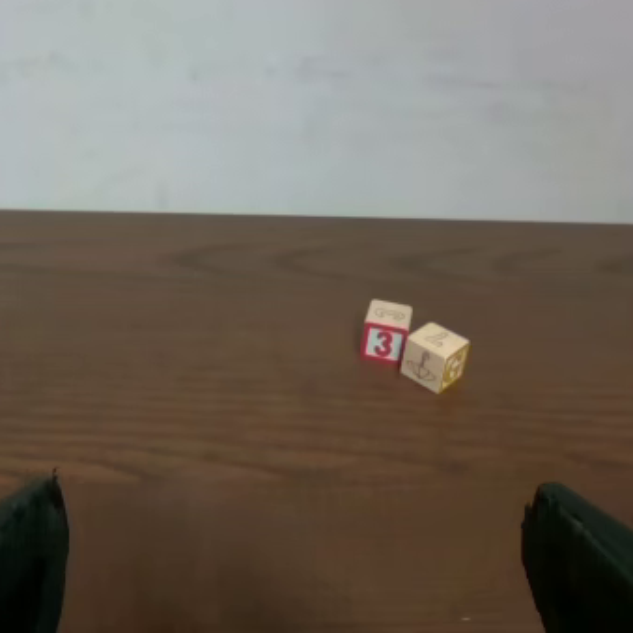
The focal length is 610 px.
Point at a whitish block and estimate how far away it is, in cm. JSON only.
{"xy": [432, 365], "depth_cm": 38.3}
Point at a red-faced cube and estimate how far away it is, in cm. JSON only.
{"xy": [387, 323], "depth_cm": 40.1}
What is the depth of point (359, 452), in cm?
34.1
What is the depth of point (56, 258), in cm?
51.5
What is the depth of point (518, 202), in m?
0.632
